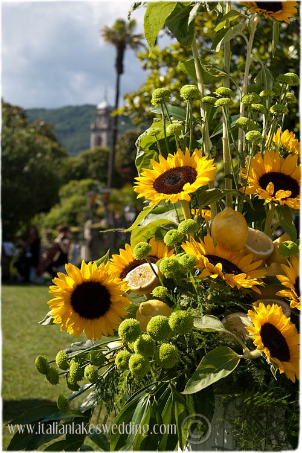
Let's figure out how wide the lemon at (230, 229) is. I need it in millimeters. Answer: I'd say 65 millimeters.
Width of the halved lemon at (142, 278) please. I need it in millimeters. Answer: Something like 61 millimeters.
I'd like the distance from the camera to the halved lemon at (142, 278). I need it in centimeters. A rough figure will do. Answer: Approximately 140 centimeters.
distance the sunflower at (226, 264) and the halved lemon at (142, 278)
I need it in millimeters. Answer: My estimate is 155 millimeters.
